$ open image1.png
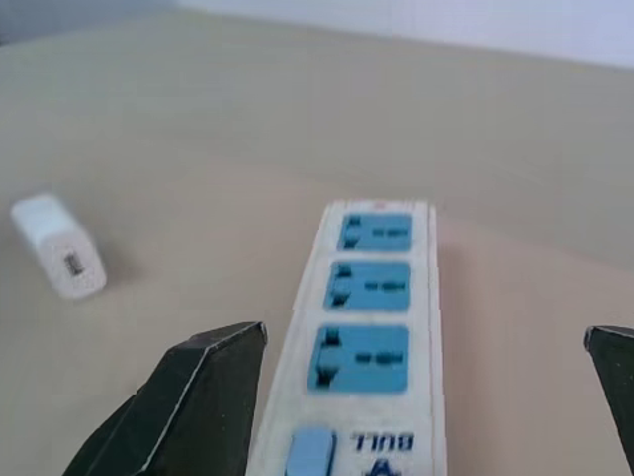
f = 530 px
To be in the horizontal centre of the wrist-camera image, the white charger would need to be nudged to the right.
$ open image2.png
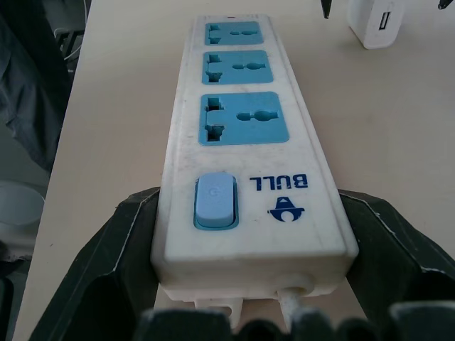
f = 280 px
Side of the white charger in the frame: right.
